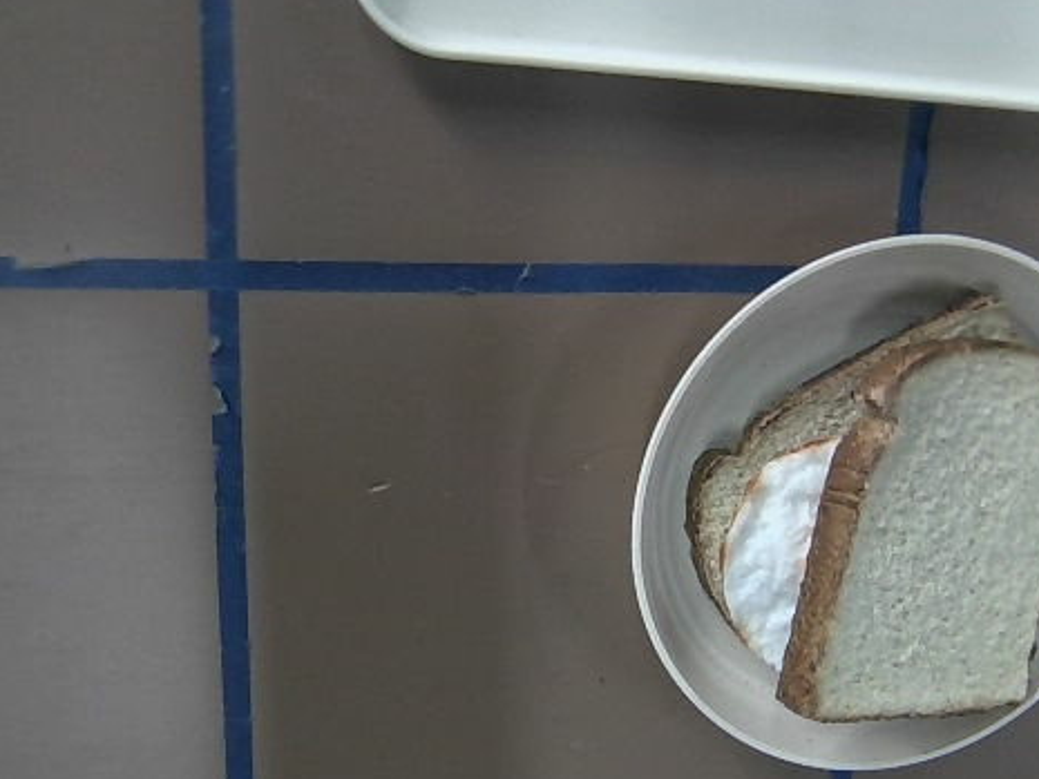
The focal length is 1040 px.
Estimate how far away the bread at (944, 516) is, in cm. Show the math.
True size ≈ 13.3 cm
Opposite edges: (899, 714), (984, 342)
Size in pixels = √((984 − 899)² + (714 − 342)²) = 382 px
Distance from the camera = focal length × true size / size in pixels = 1040 × 13.3 / 382 = 36.2 cm
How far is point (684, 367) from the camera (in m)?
0.38
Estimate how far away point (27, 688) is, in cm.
36.6
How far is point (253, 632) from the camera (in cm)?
37.4
